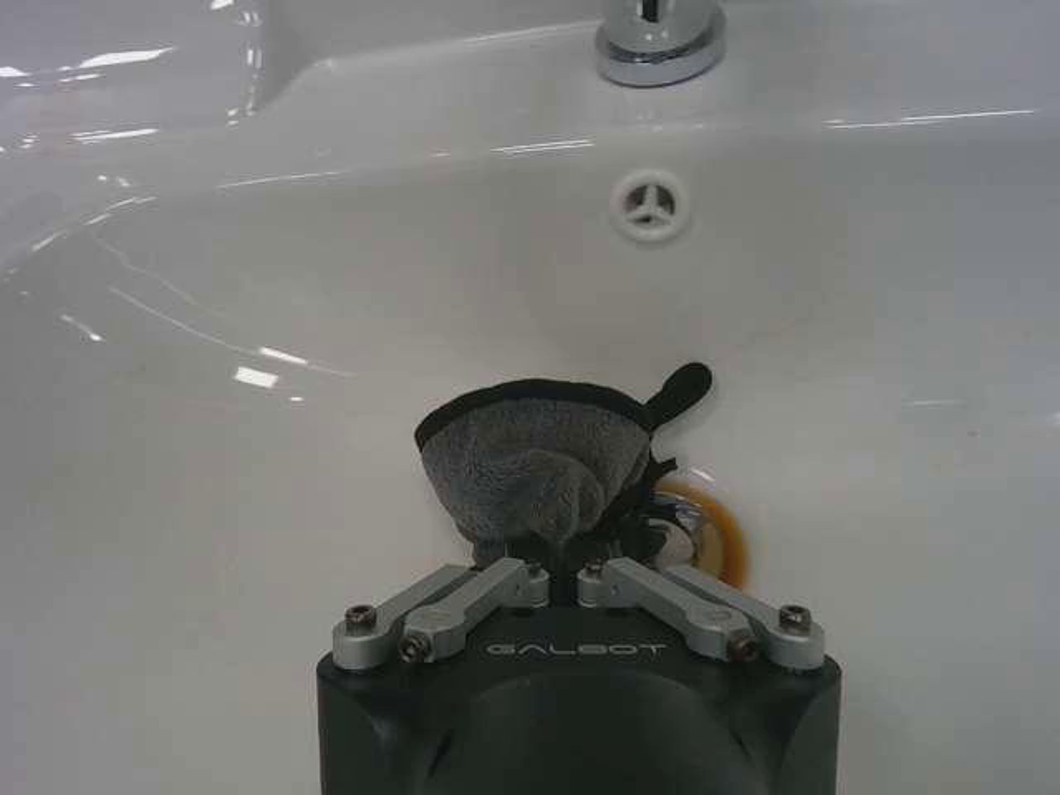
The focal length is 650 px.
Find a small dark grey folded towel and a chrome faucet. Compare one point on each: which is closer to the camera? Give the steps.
Small dark grey folded towel: at (530, 457), depth: about 20.6 cm
Chrome faucet: at (660, 38), depth: about 23.7 cm
Comparison: 20.6 < 23.7
Closer: small dark grey folded towel
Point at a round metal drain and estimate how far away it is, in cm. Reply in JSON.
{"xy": [706, 524], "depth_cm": 26.5}
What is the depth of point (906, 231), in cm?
22.1
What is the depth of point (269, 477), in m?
0.30
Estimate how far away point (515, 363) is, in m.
0.29
